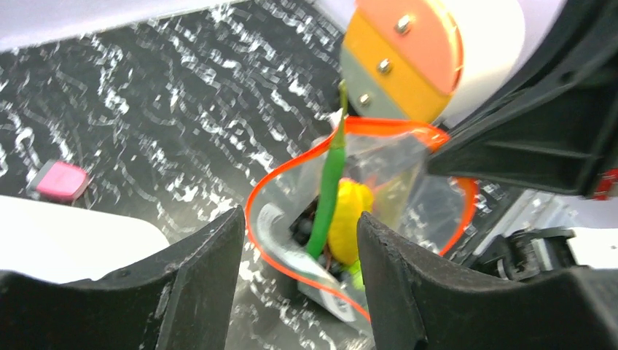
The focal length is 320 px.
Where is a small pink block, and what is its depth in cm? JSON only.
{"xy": [60, 181], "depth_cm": 39.7}
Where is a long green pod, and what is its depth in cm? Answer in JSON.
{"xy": [335, 157], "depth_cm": 21.8}
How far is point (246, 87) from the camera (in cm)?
59.0
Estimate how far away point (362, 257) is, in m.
0.13
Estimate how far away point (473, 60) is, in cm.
42.1
